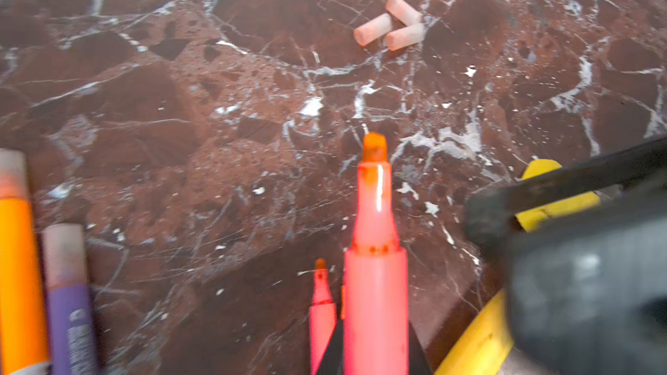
Does the pale translucent pen cap near 65,252 fall inside the left half of the frame?

yes

Suppose a toy car drives from the pale translucent pen cap near 65,252 straight to the photo's right side. Does it have to cross the middle of the photo?

yes

